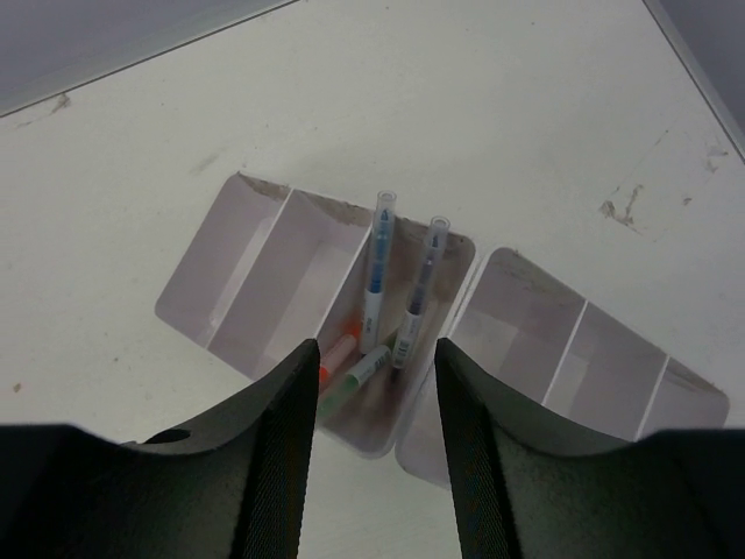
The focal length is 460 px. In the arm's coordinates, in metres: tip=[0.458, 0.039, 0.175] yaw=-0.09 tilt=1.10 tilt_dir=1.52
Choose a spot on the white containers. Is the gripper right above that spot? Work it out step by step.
White containers: pixel (222, 280)
Going straight down, the gripper lands at: (394, 361)
Error right in the picture ~ -0.118 m
Error up in the picture ~ 0.057 m
Picture right, in the arm's axes = (cos(yaw), sin(yaw)) = (cos(-0.09), sin(-0.09)) = (0.996, -0.090)
Picture up, in the arm's axes = (-sin(yaw), cos(yaw)) = (0.090, 0.996)
Move = error right * picture right + error up * picture up = -0.118 * (0.996, -0.090) + 0.057 * (0.090, 0.996) = (-0.112, 0.067) m
Goal = tip + move = (0.458, 0.039) + (-0.112, 0.067) = (0.346, 0.106) m
Length of the move = sqrt((-0.112)**2 + 0.067**2) = 0.131 m
Lined up (within 0.02 m)? 0.131 >= 0.02, so no
